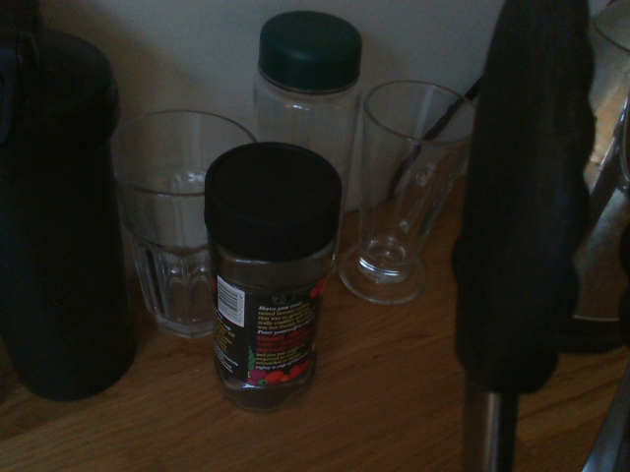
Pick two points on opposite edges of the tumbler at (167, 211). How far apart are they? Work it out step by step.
Actual size ≈ 13.9 cm
Endpoints: (146, 305), (190, 111)
Size in the image = sqrt((190 - 146)^2 + (305 - 111)^2) = 199 px
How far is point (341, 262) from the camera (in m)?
0.504
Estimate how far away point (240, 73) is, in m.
0.398
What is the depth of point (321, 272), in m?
0.305
